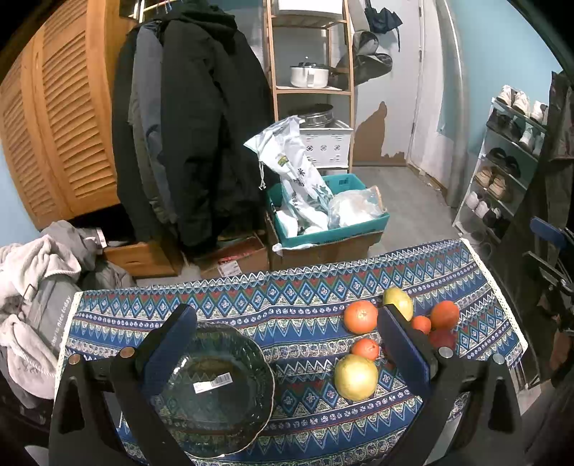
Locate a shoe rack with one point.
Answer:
(502, 172)

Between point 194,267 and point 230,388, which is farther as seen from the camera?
point 194,267

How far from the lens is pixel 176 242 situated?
2.940 feet

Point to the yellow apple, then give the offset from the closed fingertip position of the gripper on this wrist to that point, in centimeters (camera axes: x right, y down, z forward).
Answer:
(356,377), offset (10.3, 16.3, 13.3)

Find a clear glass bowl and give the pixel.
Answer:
[215, 394]

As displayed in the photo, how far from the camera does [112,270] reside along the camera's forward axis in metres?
0.754

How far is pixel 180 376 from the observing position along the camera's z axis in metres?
0.319

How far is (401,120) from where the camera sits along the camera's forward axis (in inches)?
57.42

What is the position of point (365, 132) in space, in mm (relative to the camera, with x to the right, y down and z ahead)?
(635, -871, 1525)

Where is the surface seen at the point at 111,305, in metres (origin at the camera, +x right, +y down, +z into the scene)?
(-0.423, 0.155, 0.393)

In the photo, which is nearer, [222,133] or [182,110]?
[182,110]

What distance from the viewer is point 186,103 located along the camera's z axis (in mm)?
420

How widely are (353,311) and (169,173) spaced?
20.87 inches

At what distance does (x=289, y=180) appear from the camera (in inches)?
23.45

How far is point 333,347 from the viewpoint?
1.170ft

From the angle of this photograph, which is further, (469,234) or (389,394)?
(469,234)

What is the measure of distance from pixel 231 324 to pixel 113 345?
0.973 ft

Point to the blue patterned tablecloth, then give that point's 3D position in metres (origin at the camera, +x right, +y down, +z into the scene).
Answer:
[287,298], at (0.004, 0.108, 0.415)

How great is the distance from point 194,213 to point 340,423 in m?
0.596

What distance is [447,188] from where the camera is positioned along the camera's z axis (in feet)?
4.285

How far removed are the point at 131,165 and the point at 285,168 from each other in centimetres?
44.4
